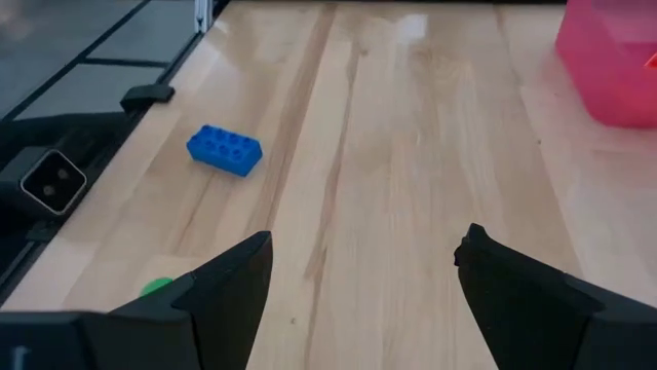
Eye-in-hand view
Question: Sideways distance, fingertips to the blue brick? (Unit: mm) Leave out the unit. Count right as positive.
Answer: -110

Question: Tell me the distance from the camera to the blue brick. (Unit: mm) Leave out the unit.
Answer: 299

